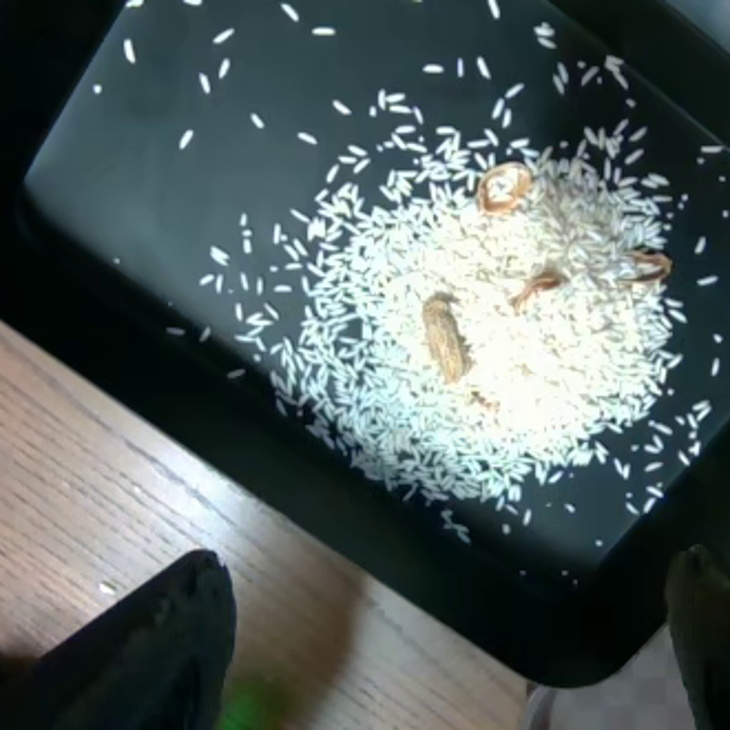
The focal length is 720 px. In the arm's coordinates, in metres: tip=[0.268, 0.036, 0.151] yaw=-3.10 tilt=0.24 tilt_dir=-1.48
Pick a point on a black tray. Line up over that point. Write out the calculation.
Black tray: pixel (76, 262)
Where the gripper would land: (447, 340)
Error right in the picture ≈ -0.130 m
Error up in the picture ≈ 0.023 m
Picture right, in the arm's axes = (cos(yaw), sin(yaw)) = (cos(-3.10), sin(-3.10)) = (-0.999, -0.042)
Picture up, in the arm's axes = (-sin(yaw), cos(yaw)) = (0.042, -0.999)
Move = error right × picture right + error up × picture up = -0.130 × (-0.999, -0.042) + 0.023 × (0.042, -0.999) = (0.131, -0.018) m
New position = tip + move = (0.268, 0.036) + (0.131, -0.018) = (0.399, 0.018) m
Length of the move = √(0.131² + (-0.018)²) = 0.132 m
Lined up before the move (within 0.02 m)? 0.132 ≥ 0.02, so no
